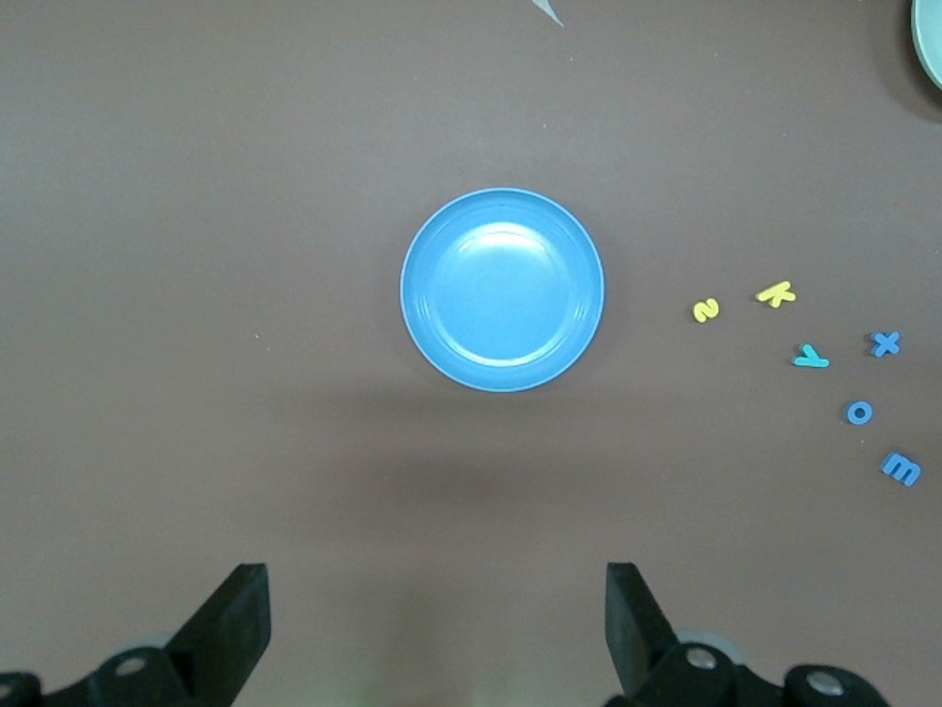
claw tip to the blue plate at <502, 293> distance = 0.427 m
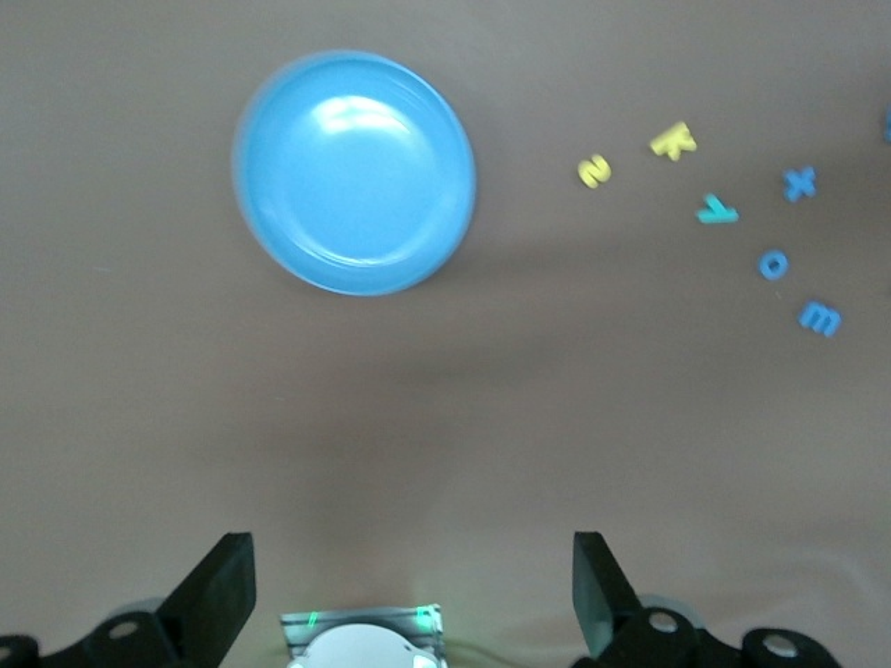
claw tip to the blue plate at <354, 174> distance = 0.373 m
